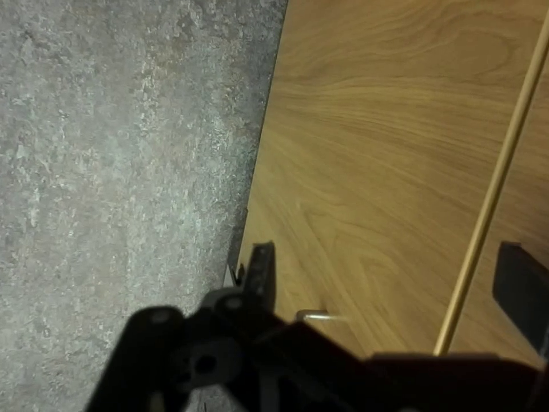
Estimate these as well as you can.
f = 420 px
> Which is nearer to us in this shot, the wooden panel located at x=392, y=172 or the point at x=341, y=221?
the wooden panel located at x=392, y=172
